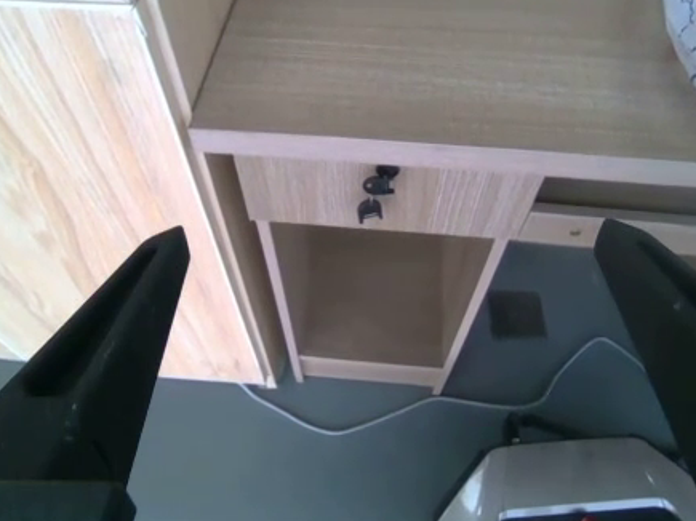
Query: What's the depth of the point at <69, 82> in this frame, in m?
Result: I'd estimate 0.418 metres.
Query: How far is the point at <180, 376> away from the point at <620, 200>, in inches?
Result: Around 30.4 inches.
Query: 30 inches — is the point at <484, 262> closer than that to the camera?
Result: Yes.
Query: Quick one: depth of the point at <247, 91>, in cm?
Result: It's 47.6 centimetres away.
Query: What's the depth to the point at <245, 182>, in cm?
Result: Estimated at 52.6 centimetres.
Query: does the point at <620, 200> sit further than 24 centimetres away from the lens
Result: Yes.
